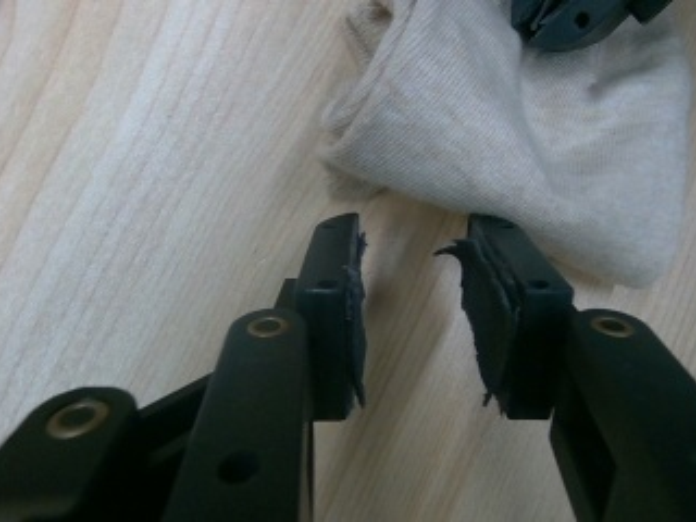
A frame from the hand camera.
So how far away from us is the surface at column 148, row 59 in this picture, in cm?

12.5cm

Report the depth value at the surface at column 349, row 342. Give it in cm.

8.0cm

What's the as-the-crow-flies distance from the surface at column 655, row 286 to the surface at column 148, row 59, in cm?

14.7cm

